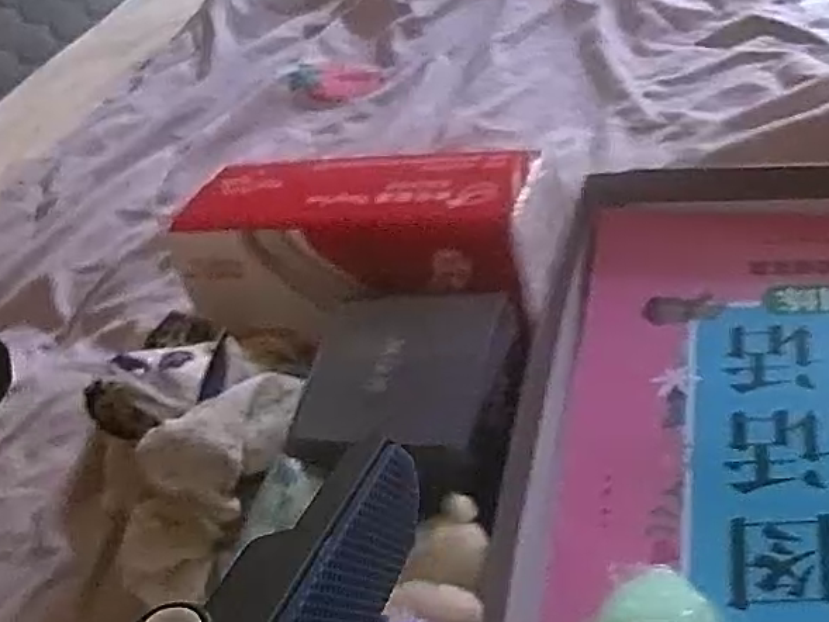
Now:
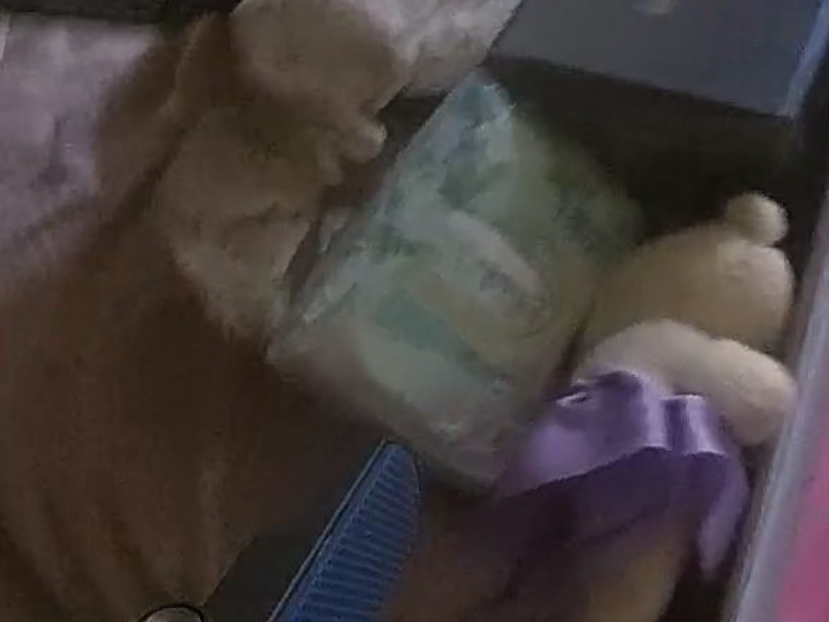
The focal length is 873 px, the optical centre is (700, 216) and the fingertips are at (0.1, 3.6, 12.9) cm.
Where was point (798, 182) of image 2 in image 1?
[480, 480]
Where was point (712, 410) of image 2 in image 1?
out of view
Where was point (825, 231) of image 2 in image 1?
[507, 503]
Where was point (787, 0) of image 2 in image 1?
[460, 359]
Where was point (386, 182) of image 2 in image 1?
[245, 531]
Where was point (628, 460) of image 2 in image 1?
out of view
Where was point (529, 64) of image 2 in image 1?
[310, 443]
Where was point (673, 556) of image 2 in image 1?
out of view
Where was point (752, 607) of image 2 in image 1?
out of view
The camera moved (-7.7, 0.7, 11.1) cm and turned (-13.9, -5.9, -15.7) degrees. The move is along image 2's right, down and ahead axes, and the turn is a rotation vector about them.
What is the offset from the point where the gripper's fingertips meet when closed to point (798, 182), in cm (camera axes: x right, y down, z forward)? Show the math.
Same point in image 1: (480, 480)
Lens distortion: too large to triangulate
Depth by eye ≈ 18.6 cm
Right of the camera = (x - centre x) * depth / focal length = (798 - 700) * 18.6 / 873 = 2.1 cm
Down from the camera = (y - centre y) * depth / focal length = (182 - 216) * 18.6 / 873 = -0.7 cm
From the fingertips = (right, down, depth) - fingertips = (2.1, -0.7, 18.6) - (0.1, 3.6, 12.9) = (2.0, -4.3, 5.7) cm
Between the fingers? no
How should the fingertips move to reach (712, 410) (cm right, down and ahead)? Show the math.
Same point in image 1: out of view, so can't triangulate
Depth by eye ≈ 13.6 cm
Right of the camera = (x - centre x) * depth / focal length = (712 - 700) * 13.6 / 873 = 0.2 cm
Down from the camera = (y - centre y) * depth / focal length = (410 - 216) * 13.6 / 873 = 3.0 cm
From the fingertips = (right, down, depth) - fingertips = (0.2, 3.0, 13.6) - (0.1, 3.6, 12.9) = (0.1, -0.6, 0.7) cm
Between the fingers? maybe
